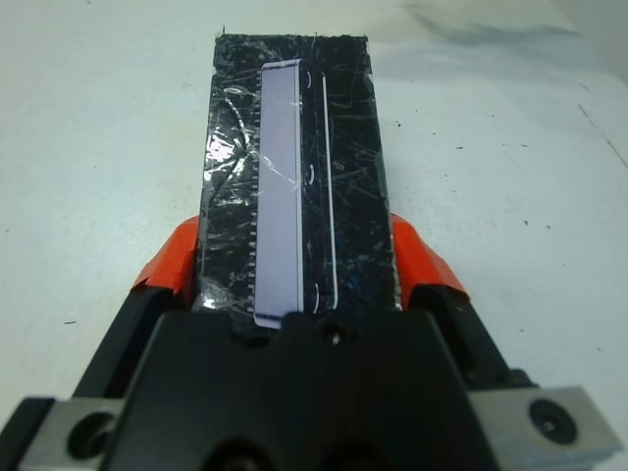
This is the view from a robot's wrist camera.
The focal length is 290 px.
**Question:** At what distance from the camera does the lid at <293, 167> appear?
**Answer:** Approximately 4.1in.

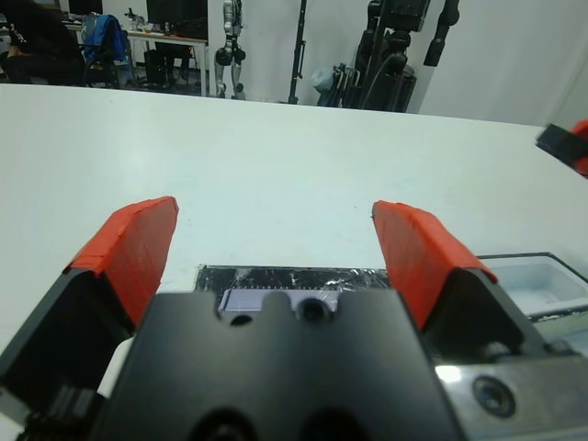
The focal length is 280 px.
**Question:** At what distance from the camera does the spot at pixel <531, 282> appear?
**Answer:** Approximately 6.9in.

